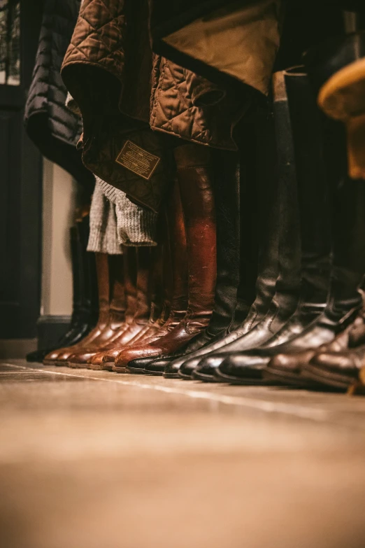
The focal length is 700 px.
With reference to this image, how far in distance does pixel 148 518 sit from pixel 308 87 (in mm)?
905

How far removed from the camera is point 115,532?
0.31 metres

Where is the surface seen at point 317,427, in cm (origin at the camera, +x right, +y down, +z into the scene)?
(11, 12, 56)

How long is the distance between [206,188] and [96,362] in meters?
0.72

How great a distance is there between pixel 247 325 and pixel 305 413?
2.06ft

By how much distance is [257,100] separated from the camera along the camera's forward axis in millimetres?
1333

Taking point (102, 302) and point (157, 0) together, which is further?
point (102, 302)

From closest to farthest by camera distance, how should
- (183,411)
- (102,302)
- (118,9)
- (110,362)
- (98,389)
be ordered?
(183,411) → (98,389) → (118,9) → (110,362) → (102,302)

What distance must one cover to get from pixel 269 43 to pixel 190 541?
1.01m

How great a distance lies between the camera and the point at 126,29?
63.4 inches

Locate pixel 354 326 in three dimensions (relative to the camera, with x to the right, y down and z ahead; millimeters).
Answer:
(219, 67, 891)

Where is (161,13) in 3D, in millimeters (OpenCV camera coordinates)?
(-33, -414, 1113)

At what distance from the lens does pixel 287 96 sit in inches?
44.4

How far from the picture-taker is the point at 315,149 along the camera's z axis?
3.63 ft

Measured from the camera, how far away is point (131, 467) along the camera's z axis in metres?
0.43

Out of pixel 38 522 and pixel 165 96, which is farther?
pixel 165 96

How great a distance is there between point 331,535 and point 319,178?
862mm

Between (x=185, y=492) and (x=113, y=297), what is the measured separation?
2.27 m

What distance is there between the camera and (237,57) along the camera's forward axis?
1.14m

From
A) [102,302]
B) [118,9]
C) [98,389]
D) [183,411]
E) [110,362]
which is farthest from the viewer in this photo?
[102,302]

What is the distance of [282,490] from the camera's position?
363 mm

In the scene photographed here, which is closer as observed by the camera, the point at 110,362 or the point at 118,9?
the point at 118,9

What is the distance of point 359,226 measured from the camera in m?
1.00
